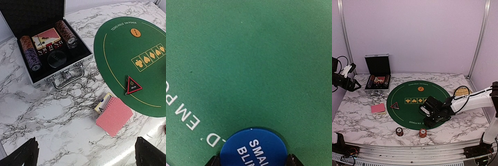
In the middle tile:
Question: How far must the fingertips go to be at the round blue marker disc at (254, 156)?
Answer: 9 mm.

